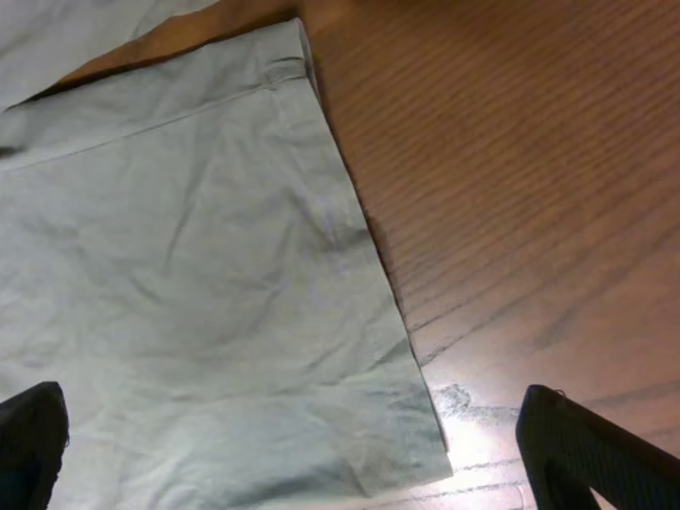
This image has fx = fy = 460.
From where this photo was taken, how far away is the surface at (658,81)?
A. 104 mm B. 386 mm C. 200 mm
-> C.
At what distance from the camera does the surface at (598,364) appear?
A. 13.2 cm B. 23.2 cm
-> B.
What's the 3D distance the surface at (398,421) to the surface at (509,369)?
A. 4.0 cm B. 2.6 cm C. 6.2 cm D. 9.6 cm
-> C.
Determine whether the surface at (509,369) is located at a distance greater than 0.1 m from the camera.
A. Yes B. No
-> A.
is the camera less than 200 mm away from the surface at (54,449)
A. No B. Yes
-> B.
